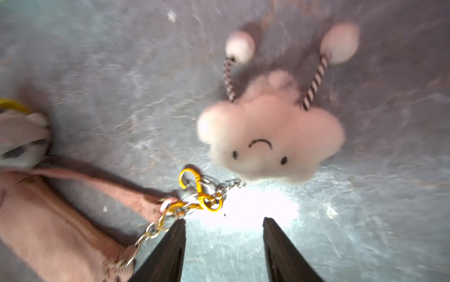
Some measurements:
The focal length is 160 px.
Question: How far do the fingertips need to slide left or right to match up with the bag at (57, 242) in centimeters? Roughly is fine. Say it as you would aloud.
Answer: Twenty-five centimetres left

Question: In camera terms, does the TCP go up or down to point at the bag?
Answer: Down

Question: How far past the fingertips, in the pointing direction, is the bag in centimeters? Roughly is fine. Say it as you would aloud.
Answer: Eight centimetres

